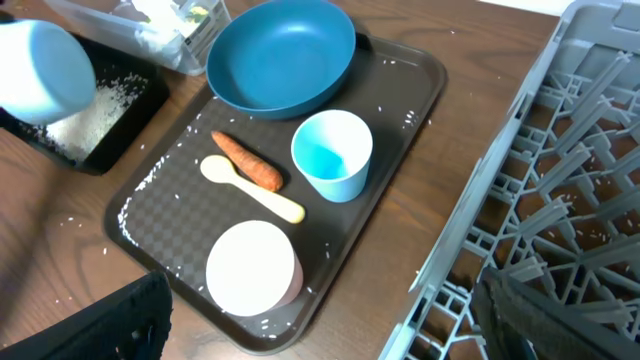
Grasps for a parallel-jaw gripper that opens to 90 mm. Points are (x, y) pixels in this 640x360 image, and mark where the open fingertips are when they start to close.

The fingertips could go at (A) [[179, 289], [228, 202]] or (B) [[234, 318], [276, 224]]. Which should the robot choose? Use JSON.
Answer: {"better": "B", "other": "misses"}

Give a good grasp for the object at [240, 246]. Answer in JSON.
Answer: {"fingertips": [[237, 321], [283, 226]]}

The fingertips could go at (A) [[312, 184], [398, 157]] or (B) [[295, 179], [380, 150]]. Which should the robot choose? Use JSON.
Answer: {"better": "B", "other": "finger_hits_object"}

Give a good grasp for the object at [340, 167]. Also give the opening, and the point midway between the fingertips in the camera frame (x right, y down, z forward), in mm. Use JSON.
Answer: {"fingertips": [[296, 178], [379, 156]], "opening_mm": 90, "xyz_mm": [23, -12, 343]}

